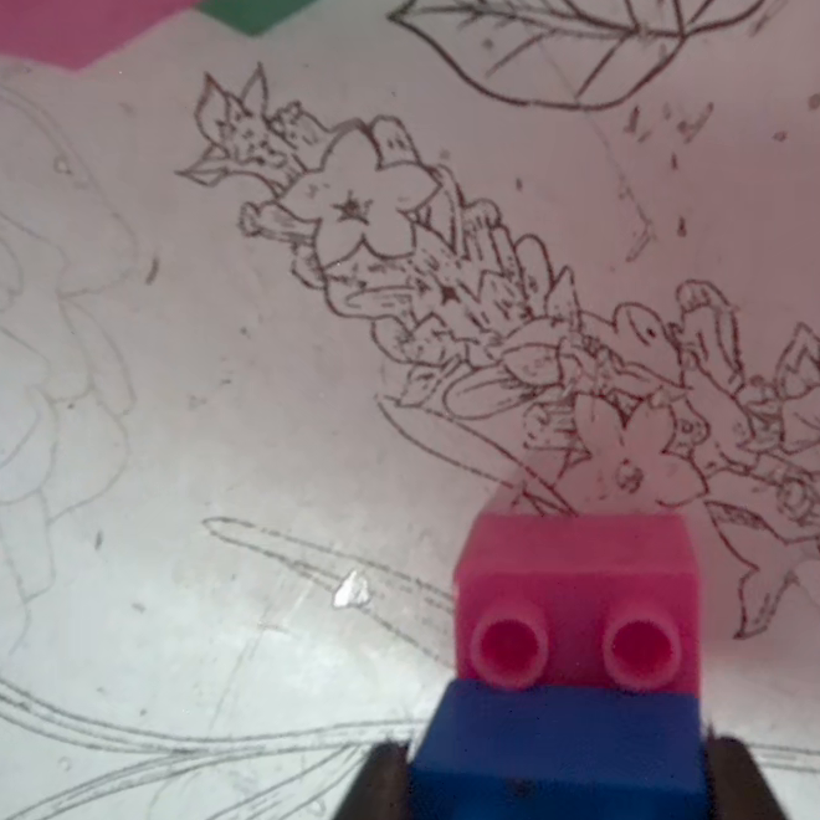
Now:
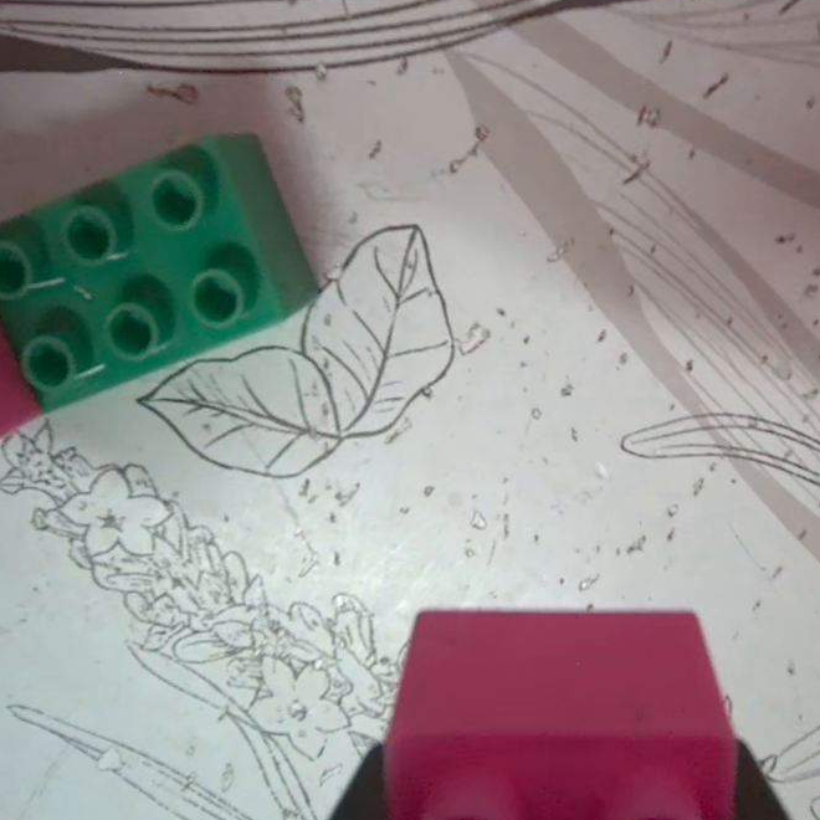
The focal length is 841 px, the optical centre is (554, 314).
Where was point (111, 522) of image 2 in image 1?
[352, 211]
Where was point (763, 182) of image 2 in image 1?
out of view
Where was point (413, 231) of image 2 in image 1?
out of view
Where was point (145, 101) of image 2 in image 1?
out of view
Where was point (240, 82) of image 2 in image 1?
out of view
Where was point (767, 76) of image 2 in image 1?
out of view
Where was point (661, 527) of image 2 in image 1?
out of view
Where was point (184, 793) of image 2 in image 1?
hidden
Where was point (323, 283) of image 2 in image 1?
out of view
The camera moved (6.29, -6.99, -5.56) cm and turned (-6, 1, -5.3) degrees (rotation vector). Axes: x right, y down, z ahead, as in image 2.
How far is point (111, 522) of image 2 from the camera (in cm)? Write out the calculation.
In image 1: (352, 211)
Lens distortion: small, but non-square pixels can throw off triangulation
Depth ≈ 17.5 cm
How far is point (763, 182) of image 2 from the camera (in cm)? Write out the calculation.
In image 1: out of view, so can't triangulate
Depth ≈ 15.5 cm
